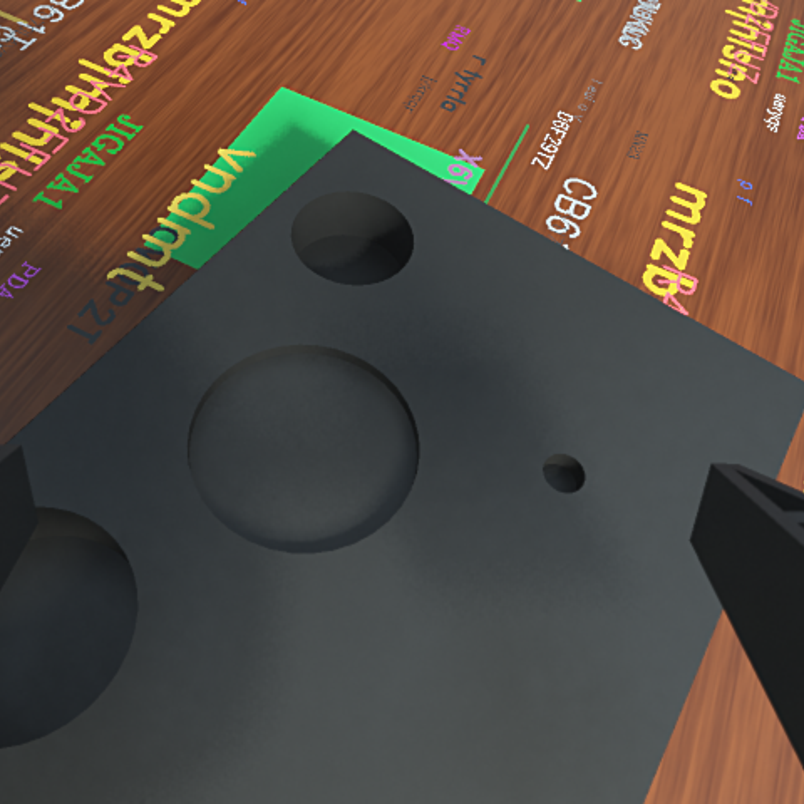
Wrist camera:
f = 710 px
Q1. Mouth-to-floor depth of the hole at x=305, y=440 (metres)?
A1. 0.003m

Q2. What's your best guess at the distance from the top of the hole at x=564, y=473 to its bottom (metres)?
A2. 0.005m

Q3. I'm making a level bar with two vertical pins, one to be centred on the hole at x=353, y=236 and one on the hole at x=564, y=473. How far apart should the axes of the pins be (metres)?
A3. 0.071m

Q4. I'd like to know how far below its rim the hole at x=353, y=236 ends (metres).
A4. 0.015m

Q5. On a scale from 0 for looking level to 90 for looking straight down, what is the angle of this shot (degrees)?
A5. 59 deg

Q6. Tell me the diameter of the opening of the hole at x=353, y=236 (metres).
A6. 0.029m

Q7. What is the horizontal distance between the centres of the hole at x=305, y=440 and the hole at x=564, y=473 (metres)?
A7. 0.051m

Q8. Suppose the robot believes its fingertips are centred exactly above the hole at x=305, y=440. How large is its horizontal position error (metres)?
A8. 0.024m

